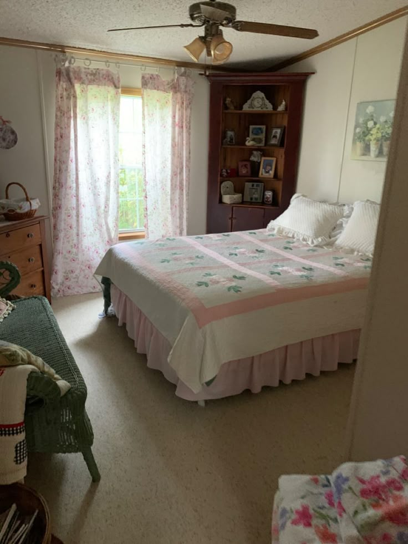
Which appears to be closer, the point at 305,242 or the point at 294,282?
the point at 294,282

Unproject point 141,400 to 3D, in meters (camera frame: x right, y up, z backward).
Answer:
(-0.38, -0.77, -2.33)

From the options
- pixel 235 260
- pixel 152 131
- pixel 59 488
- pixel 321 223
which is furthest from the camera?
pixel 152 131

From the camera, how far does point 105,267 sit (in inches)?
127

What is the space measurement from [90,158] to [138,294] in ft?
6.12

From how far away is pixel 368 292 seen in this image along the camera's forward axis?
1.24m

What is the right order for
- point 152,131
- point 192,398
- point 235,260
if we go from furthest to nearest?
point 152,131 → point 235,260 → point 192,398

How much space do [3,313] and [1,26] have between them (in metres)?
2.32

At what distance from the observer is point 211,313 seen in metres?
2.09

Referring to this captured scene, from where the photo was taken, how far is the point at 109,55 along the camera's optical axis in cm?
373

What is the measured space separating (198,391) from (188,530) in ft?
2.26

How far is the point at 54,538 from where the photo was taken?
1.33 metres

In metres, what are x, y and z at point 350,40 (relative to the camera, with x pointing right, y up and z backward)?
(1.24, 1.96, -3.30)

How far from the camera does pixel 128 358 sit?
279 centimetres

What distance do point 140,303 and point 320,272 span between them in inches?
47.4

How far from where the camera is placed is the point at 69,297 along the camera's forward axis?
393 cm

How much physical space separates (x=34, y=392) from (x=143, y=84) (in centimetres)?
338

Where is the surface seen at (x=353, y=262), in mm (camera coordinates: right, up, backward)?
(1073, 72, -2799)

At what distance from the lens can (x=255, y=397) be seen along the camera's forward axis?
2.35 metres

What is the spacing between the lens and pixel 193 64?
162 inches

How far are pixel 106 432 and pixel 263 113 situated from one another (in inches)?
146

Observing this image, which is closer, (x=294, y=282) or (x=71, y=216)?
(x=294, y=282)

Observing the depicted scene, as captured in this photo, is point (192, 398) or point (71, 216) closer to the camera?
point (192, 398)
